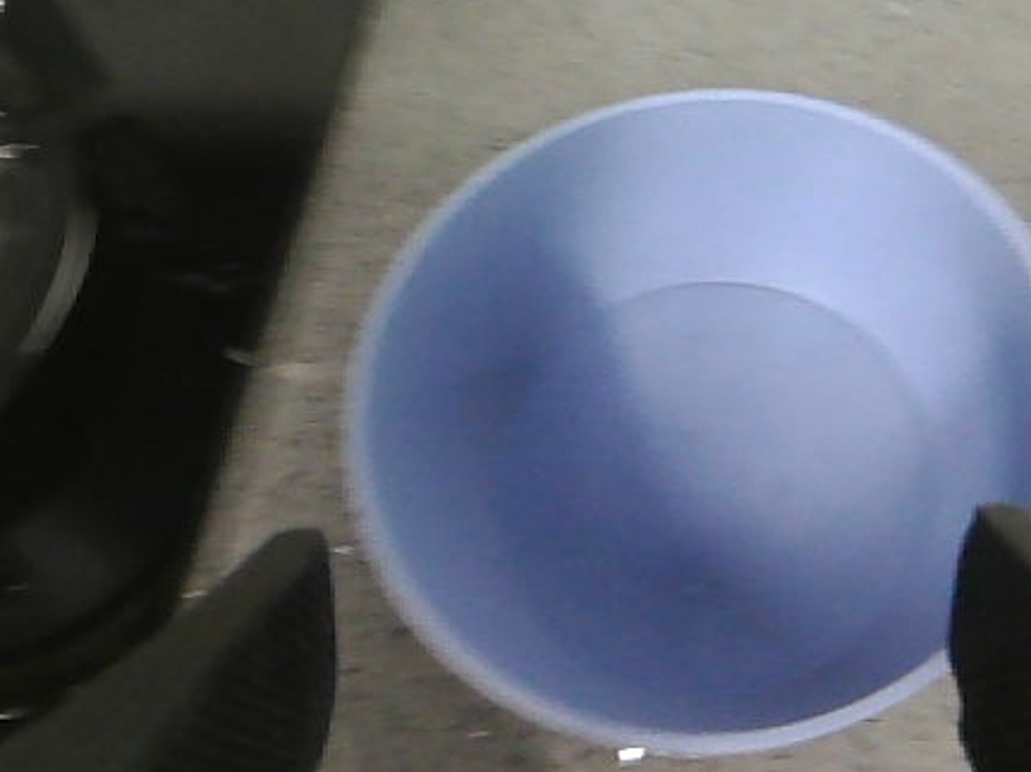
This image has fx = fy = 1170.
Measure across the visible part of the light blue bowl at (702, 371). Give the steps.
Actual size ≈ 14.9 cm
Edges: (485, 693), (928, 144)
Size in pixels = √((928 - 485)² + (693 - 144)²) = 705 px
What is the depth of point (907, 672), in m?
0.21
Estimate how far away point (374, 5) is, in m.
0.41
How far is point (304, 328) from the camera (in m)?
0.34
